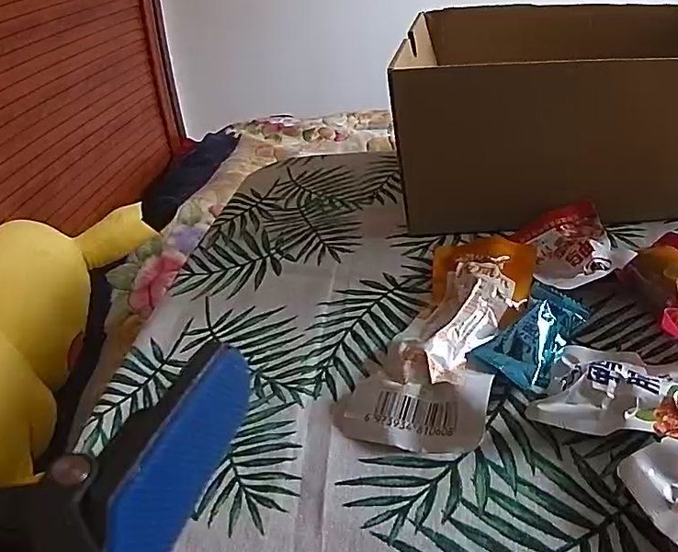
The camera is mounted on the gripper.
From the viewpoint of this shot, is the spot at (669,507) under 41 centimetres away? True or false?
true

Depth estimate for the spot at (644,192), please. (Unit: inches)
13.5 inches

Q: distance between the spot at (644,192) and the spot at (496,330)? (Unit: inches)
6.3 inches

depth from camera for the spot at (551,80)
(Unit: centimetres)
31.0 centimetres

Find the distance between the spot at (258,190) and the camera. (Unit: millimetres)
511 millimetres

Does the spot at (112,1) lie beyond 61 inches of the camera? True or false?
false

